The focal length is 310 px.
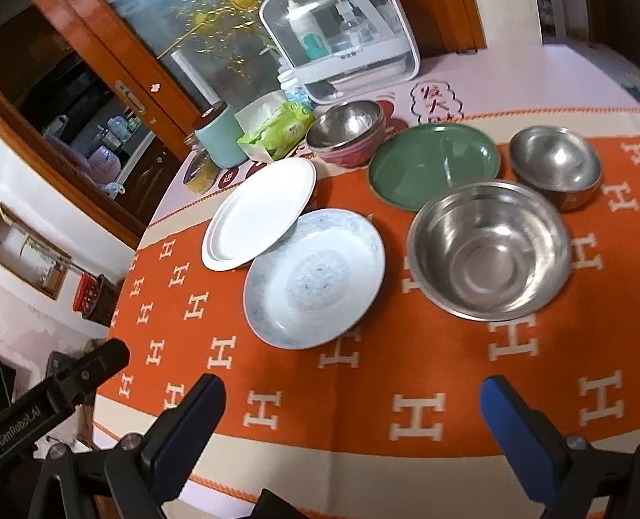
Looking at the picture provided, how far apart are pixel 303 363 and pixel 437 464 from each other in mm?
172

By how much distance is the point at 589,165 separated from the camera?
21.4 centimetres

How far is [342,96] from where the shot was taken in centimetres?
58.6

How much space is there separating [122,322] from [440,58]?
916 millimetres

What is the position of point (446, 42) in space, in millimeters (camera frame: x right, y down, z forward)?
(273, -518, 533)

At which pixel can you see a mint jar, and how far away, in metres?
(219,139), 0.573 metres

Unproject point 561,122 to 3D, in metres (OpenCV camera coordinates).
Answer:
(0.347, -0.218, 0.312)

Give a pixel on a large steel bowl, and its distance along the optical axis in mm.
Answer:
[490,250], 273 mm

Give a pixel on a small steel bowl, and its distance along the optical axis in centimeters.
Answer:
(555, 163), 25.1 centimeters

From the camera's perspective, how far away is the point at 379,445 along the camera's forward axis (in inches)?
9.02

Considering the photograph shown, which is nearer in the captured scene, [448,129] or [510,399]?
[510,399]

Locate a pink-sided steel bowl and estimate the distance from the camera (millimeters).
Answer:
(346,131), 439 millimeters

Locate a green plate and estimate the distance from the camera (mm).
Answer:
[433, 165], 367 mm

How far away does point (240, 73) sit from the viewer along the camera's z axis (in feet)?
2.32

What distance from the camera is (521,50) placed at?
455mm

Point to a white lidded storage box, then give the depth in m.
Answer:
[341, 25], 0.468 m

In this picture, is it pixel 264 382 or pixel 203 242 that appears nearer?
pixel 264 382

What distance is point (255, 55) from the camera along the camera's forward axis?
25.98 inches

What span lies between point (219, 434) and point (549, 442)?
35.4cm

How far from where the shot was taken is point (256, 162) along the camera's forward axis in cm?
60.5

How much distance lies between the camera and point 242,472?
270mm

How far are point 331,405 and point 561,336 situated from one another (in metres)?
0.23

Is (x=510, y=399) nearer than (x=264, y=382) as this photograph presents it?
Yes
